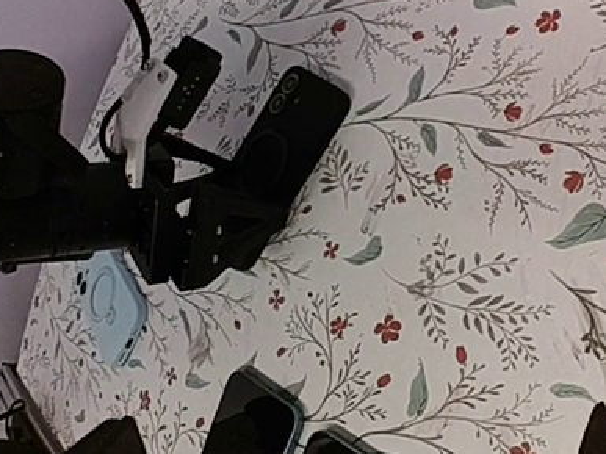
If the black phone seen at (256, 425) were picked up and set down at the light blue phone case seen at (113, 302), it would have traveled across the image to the left.
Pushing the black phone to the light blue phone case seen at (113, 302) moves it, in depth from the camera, farther
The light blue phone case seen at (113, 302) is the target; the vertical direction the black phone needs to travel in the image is up.
